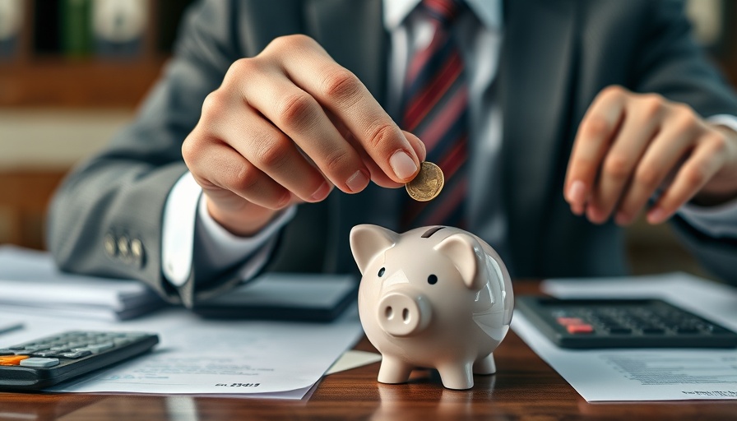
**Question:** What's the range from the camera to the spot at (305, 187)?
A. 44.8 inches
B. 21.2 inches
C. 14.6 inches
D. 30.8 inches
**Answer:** B

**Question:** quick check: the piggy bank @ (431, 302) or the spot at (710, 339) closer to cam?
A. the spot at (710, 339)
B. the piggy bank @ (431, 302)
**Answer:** B

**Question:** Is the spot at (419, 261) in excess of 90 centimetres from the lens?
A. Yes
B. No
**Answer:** B

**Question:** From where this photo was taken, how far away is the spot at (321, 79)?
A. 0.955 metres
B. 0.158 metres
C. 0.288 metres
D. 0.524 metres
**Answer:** D

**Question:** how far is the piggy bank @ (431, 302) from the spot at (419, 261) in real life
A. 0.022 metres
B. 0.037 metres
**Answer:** A

